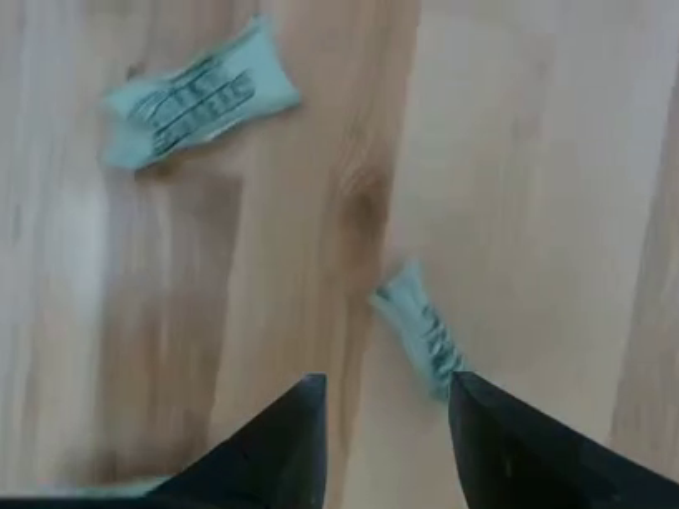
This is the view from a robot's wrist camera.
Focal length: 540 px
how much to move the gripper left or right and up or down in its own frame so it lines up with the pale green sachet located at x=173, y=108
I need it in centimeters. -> Go 5.6 cm left and 5.6 cm up.
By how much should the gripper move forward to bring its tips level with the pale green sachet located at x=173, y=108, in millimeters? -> Approx. 56 mm.
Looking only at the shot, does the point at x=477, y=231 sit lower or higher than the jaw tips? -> In the shot, the point at x=477, y=231 appears higher than the jaw tips.
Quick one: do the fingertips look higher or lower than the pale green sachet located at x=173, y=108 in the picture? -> The fingertips are lower in the picture.
